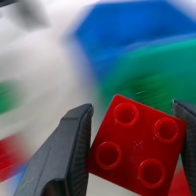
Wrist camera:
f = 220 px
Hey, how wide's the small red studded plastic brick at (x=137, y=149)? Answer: About 3.2 centimetres.
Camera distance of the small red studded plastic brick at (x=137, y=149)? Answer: About 8.1 centimetres.
